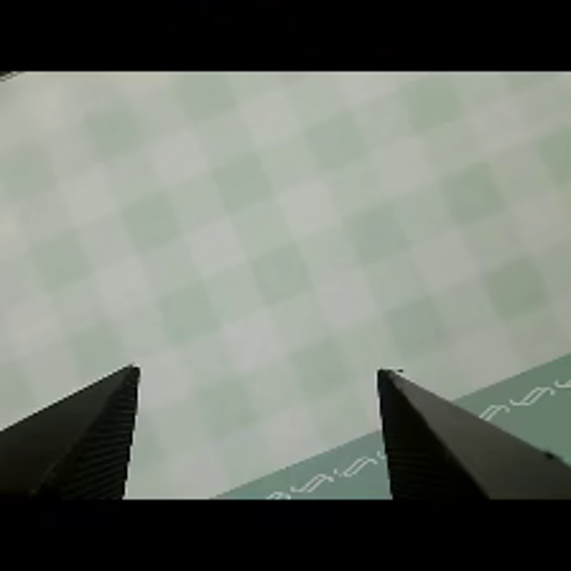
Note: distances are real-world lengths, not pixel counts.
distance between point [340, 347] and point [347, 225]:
9.3 centimeters
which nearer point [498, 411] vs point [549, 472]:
point [549, 472]
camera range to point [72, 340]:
47.7 centimeters
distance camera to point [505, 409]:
45.0 centimeters
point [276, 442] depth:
46.1 centimeters
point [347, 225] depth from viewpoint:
46.4 centimeters
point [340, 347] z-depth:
46.1 centimeters
